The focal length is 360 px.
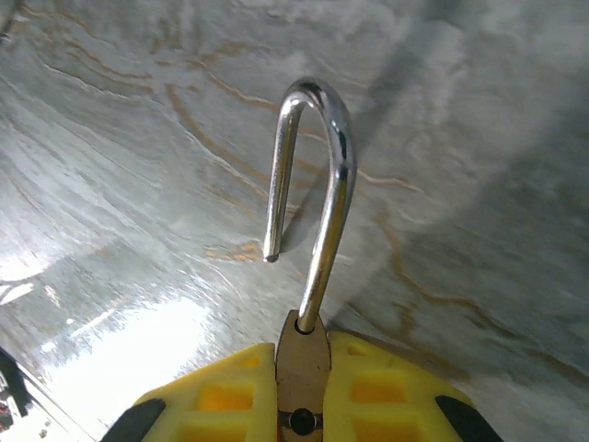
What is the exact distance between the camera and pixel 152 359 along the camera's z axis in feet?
0.540

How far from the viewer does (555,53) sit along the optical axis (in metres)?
0.055

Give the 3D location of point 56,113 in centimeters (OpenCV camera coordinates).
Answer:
(-9.2, -4.1, 13.7)

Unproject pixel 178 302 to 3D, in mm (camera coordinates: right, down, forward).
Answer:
(-45, 31, 135)

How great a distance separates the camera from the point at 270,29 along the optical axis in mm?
78

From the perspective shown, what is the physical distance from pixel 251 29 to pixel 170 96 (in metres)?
0.034

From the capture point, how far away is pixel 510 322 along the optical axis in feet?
0.236

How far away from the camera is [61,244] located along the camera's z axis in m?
0.176

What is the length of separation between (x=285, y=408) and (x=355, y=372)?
0.016m

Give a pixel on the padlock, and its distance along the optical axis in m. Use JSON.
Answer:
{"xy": [328, 230], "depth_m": 0.068}

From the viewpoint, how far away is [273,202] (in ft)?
0.293

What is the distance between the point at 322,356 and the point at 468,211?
44 millimetres

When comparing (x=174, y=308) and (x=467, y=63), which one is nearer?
(x=467, y=63)

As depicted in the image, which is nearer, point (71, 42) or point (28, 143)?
point (71, 42)

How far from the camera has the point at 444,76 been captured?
0.208ft

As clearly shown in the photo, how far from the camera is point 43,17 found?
12.1 centimetres

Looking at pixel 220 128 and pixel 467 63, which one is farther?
pixel 220 128

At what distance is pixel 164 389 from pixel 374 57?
0.075m
